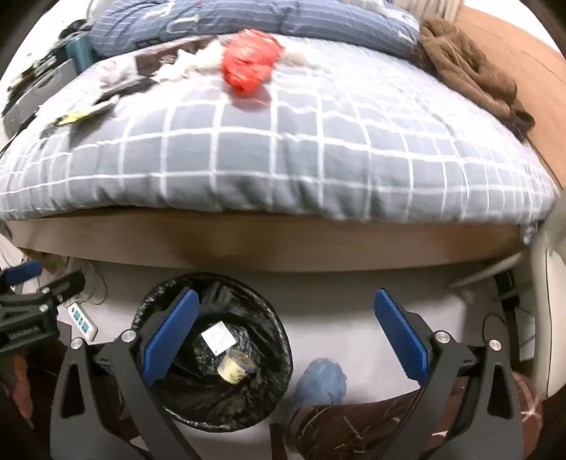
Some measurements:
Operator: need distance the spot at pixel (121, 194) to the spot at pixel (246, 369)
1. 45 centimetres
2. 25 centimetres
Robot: 1
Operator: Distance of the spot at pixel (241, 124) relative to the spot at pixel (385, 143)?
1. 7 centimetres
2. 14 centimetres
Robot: 2
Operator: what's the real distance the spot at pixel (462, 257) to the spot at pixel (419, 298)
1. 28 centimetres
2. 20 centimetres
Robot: 1
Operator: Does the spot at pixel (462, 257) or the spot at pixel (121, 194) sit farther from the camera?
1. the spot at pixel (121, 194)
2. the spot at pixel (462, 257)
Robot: 2
